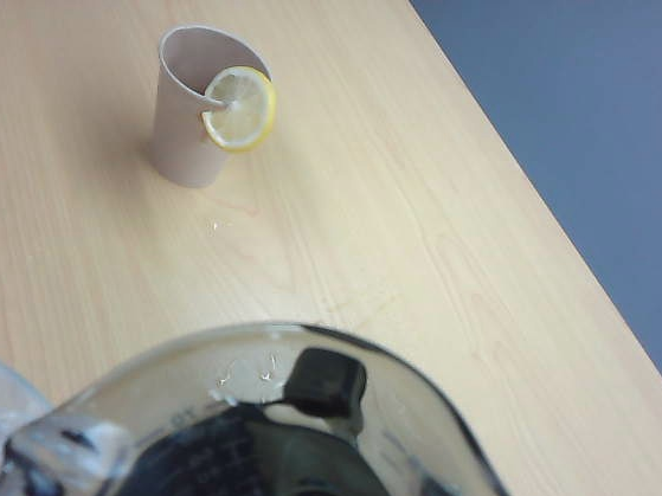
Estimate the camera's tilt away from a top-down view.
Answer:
45 deg.
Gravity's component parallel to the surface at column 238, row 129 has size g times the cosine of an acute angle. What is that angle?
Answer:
34 deg.
